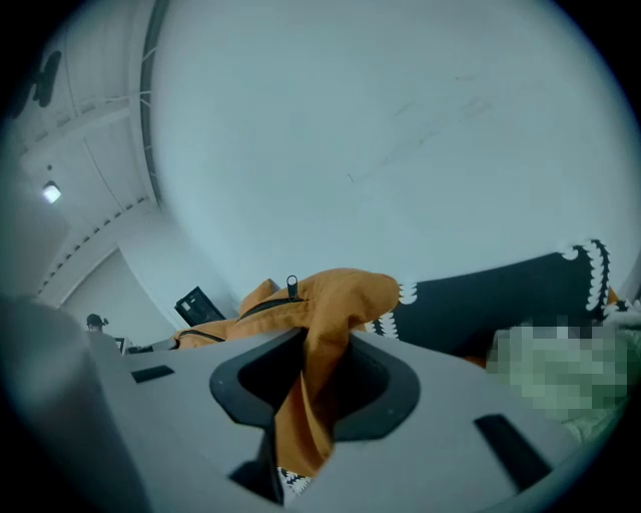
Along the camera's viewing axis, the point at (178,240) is 195.7 cm out.
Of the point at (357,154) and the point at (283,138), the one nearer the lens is the point at (357,154).
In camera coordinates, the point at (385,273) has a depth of 39.0 cm.
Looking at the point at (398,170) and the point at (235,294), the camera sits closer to the point at (398,170).
